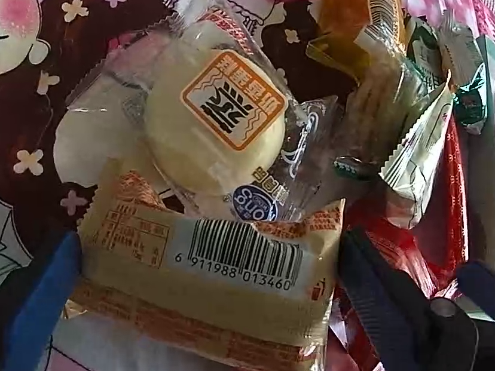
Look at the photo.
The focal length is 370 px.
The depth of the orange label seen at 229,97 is 0.128 metres.
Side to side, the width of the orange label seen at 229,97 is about 0.030 metres.
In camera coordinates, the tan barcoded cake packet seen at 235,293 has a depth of 0.094 metres.
